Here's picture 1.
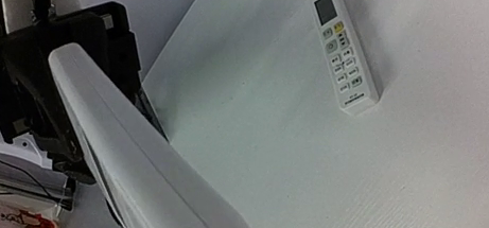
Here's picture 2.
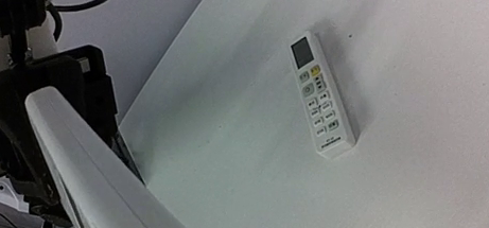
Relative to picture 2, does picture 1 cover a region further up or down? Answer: down
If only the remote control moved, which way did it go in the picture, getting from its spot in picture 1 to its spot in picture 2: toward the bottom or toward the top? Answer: toward the bottom
